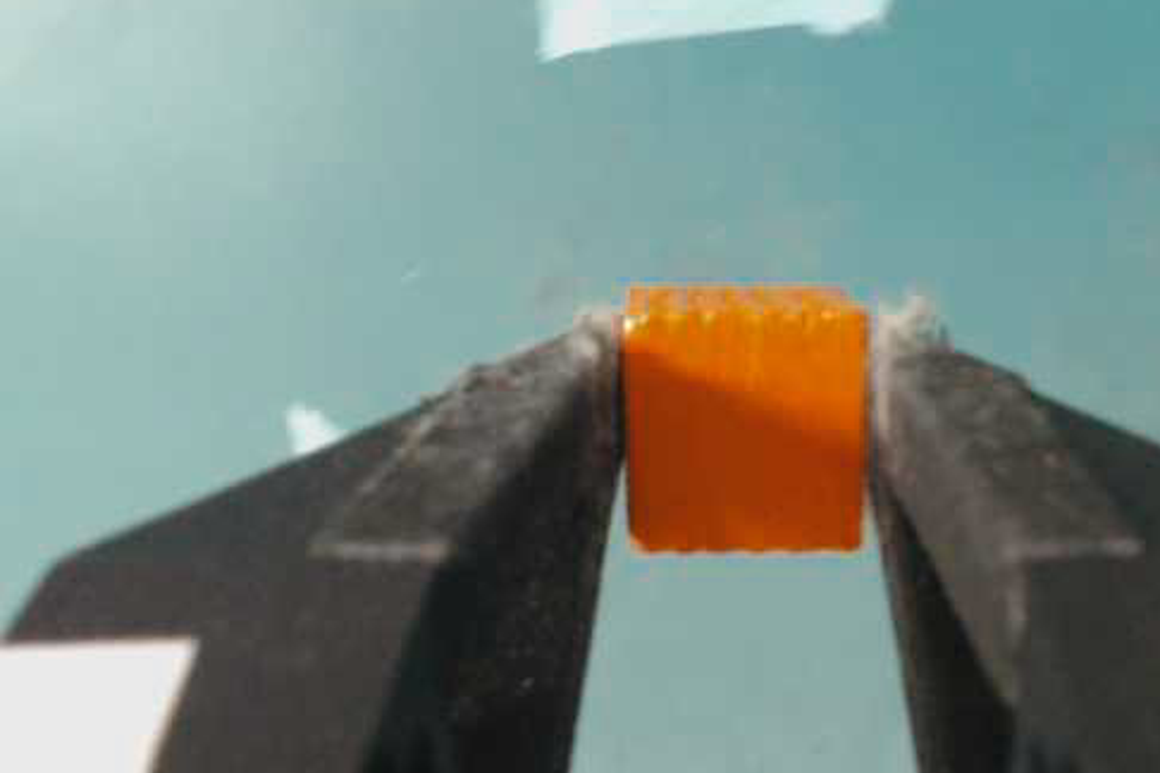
A gripper closing on the small orange cube block needs an opening of about 2.2 centimetres.
The scene depth at the small orange cube block is 14.0 centimetres.
